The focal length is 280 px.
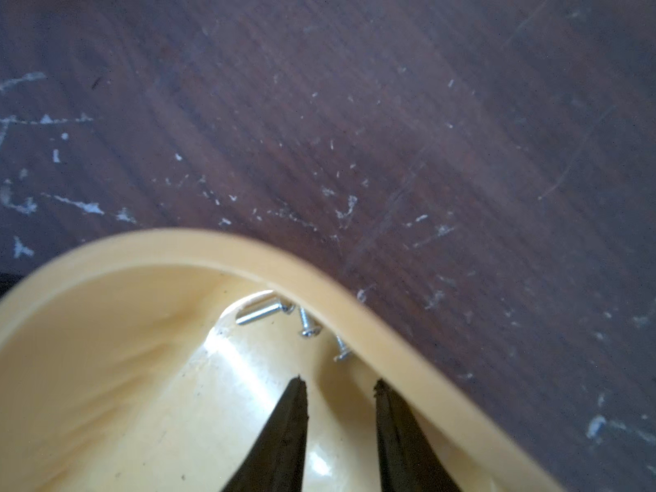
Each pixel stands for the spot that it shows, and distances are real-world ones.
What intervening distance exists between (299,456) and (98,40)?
0.172 m

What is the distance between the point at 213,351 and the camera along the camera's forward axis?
113 mm

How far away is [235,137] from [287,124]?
0.072 feet

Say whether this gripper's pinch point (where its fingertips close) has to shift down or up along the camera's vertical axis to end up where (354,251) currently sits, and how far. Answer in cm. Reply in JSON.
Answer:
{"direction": "up", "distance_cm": 4.7}

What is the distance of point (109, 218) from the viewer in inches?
4.76

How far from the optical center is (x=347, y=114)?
10.8 cm

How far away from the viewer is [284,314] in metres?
0.110

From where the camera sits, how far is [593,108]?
0.097 m

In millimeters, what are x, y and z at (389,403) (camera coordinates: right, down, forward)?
(18, 43, 80)

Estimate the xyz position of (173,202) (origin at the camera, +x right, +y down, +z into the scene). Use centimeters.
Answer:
(-6.4, -1.7, 11.7)

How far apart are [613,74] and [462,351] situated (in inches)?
4.31

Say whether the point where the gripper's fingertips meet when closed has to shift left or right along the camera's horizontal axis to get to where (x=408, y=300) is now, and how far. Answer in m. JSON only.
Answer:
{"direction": "right", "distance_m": 0.027}

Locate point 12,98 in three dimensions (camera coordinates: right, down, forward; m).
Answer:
(-0.141, -0.061, 0.127)

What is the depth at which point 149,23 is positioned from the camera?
0.387ft

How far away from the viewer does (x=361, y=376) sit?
10.7 cm

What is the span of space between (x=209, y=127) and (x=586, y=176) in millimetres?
146

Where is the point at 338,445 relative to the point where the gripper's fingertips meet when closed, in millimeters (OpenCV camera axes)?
(1, 23, 12)

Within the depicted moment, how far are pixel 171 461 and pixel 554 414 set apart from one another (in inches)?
5.85

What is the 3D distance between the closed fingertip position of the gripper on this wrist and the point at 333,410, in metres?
0.016

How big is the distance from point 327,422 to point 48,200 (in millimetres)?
148

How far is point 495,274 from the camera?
0.102 m

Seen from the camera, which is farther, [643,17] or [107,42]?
[107,42]

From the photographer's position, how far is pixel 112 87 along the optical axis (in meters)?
0.120

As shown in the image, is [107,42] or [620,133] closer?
[620,133]
